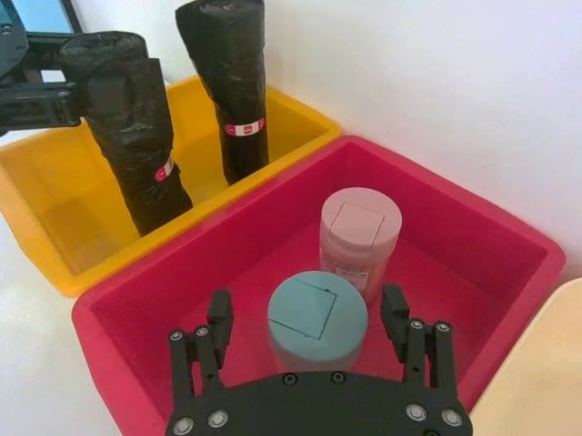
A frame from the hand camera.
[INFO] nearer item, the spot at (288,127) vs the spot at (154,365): The spot at (154,365)
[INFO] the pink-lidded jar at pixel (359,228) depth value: 21.3 cm
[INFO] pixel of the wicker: Not visible
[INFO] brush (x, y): Brush not visible
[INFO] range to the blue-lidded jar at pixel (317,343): 16.4 cm
